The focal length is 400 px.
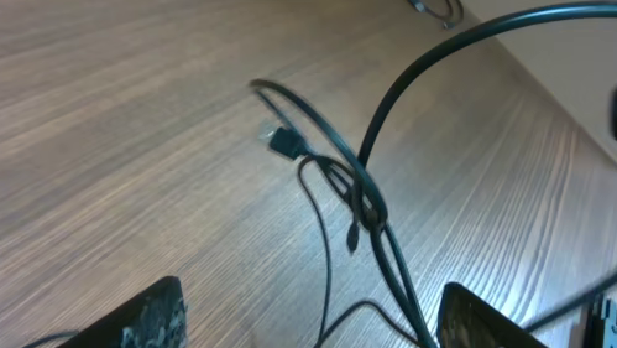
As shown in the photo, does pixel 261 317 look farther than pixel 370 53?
No

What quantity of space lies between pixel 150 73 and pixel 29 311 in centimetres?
22.7

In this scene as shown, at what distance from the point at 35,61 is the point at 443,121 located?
1.633ft

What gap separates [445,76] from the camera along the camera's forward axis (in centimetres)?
64.9

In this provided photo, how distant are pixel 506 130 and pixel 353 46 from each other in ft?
0.99

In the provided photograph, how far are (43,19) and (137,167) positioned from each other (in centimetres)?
17.1

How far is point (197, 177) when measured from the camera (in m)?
0.37

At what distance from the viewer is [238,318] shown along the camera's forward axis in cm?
32.7

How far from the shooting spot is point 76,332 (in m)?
0.28

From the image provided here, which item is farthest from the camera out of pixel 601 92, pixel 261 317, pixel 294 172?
pixel 601 92

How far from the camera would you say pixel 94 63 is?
0.37 meters

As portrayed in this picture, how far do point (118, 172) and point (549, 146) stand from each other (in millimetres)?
697

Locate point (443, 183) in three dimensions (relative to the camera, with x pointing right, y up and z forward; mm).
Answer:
(176, -13, 521)

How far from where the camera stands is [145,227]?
32.6cm

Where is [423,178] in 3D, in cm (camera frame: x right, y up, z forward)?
(14.6, -0.6, 50.7)

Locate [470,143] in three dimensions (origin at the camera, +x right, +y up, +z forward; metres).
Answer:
(0.242, 0.046, 0.592)

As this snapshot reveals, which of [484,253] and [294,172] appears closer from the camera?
[294,172]

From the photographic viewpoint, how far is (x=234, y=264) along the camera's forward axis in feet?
1.14

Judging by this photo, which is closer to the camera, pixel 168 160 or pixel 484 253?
pixel 168 160

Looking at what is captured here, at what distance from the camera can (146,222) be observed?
32.8 centimetres

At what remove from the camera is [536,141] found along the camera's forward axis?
68.7cm

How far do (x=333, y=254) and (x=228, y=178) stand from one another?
0.410ft

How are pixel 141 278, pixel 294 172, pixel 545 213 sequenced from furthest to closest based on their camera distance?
1. pixel 545 213
2. pixel 294 172
3. pixel 141 278
